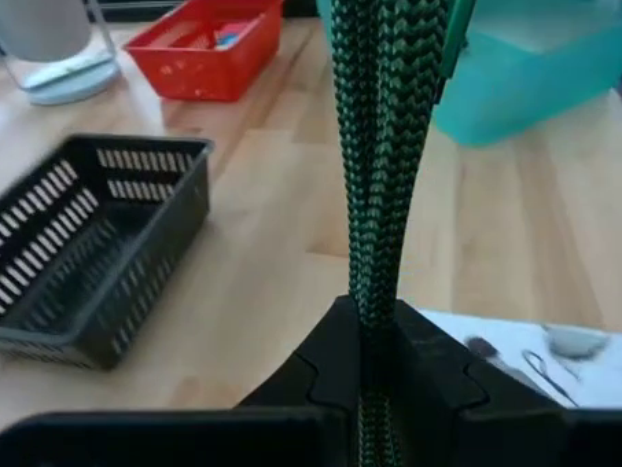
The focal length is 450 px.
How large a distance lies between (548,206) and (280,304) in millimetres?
186

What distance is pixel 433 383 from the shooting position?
6.4 cm

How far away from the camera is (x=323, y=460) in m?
0.04

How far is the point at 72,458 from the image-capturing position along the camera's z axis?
0.04 meters

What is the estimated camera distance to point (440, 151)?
0.34 m

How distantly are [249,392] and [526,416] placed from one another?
194 millimetres

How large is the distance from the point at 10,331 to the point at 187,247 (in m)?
0.11

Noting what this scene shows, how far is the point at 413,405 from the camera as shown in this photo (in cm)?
7.2

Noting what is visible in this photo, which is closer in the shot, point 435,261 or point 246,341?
point 246,341

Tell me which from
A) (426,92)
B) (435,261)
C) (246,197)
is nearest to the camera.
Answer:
(426,92)

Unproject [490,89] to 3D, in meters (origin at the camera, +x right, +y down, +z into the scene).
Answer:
(0.121, -0.096, 0.293)

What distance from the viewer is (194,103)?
1.454ft

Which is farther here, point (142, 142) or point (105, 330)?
point (142, 142)

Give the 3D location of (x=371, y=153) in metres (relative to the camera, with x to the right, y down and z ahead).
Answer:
(0.011, -0.014, 0.079)

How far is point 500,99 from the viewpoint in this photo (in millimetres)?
303

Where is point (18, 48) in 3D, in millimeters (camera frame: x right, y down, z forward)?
(-288, -182, 450)

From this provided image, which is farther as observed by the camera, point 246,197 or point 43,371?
point 246,197

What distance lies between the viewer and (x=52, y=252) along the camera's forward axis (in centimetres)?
29.5

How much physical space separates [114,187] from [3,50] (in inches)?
10.71

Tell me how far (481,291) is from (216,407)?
0.497 feet

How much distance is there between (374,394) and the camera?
0.09m

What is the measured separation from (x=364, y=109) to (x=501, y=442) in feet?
0.18

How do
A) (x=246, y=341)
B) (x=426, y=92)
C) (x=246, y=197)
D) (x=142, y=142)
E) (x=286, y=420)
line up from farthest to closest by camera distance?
(x=246, y=197) > (x=142, y=142) > (x=246, y=341) > (x=426, y=92) > (x=286, y=420)
